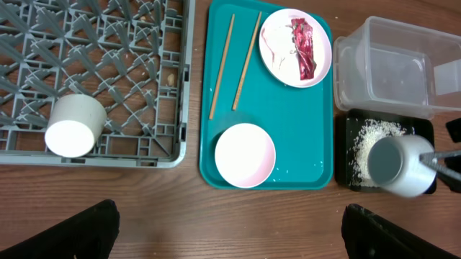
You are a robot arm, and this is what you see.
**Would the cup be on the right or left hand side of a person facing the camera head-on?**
Right

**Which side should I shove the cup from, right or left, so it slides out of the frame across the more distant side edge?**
Left

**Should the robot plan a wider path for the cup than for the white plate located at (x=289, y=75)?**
No

